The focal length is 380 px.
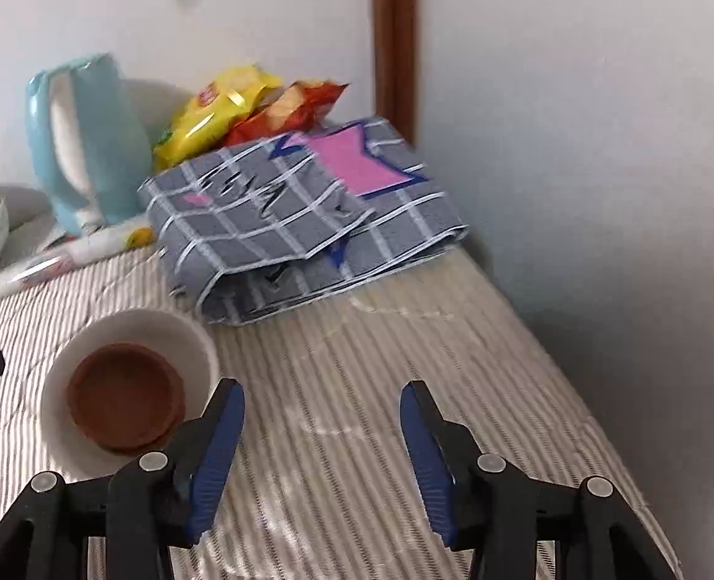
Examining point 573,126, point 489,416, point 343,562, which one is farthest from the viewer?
point 573,126

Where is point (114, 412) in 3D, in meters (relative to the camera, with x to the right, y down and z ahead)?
(-0.144, 0.074, 0.187)

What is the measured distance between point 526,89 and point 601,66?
0.348 ft

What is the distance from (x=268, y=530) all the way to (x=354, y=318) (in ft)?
0.560

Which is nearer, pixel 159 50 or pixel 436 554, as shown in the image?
pixel 436 554

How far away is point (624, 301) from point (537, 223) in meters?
0.139

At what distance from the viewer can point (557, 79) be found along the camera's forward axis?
293 millimetres

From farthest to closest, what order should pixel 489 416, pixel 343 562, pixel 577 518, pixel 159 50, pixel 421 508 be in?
1. pixel 159 50
2. pixel 489 416
3. pixel 421 508
4. pixel 343 562
5. pixel 577 518

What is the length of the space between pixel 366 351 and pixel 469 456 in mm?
201

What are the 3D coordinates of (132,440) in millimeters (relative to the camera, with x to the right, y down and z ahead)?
(-127, 87, 179)

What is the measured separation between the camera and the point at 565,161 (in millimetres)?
329

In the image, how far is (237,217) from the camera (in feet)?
1.050

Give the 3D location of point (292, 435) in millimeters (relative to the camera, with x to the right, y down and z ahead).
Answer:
(-41, 94, 231)

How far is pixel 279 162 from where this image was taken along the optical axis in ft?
1.136

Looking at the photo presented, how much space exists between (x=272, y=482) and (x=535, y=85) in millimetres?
420

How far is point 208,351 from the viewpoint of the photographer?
0.670 ft

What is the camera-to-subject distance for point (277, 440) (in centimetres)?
22.8

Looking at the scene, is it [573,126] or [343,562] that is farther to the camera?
[573,126]

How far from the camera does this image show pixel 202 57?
1.394ft

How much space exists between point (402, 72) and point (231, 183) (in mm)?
351

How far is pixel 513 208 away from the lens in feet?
1.420

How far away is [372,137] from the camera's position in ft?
1.248

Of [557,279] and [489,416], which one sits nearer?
[489,416]
